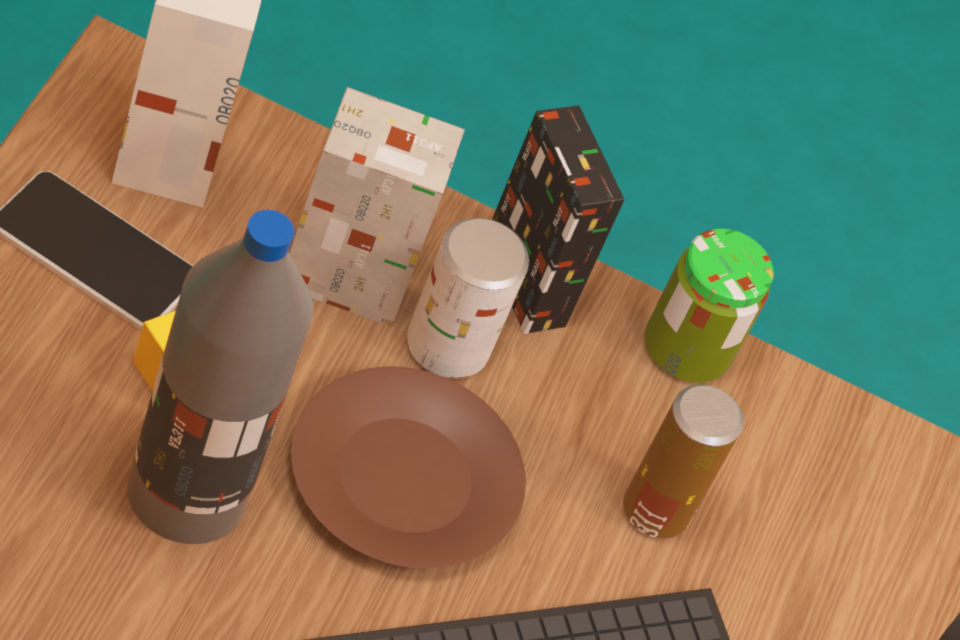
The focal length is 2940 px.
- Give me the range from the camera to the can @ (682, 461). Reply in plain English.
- The distance from the camera to the can @ (682, 461) is 2.11 metres.
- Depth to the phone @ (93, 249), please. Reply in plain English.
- Relative to the camera, the phone @ (93, 249) sits at a depth of 2.21 metres.
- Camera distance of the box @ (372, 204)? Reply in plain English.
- The box @ (372, 204) has a depth from the camera of 2.15 metres.
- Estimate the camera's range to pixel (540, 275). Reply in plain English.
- Seen from the camera, pixel (540, 275) lies at a depth of 2.23 metres.
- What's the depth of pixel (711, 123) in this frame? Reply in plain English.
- The image puts pixel (711, 123) at a depth of 3.57 metres.
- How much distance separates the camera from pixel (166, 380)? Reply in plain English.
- The estimated depth of pixel (166, 380) from the camera is 1.97 metres.
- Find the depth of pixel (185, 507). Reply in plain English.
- The distance from the camera to pixel (185, 507) is 2.05 metres.
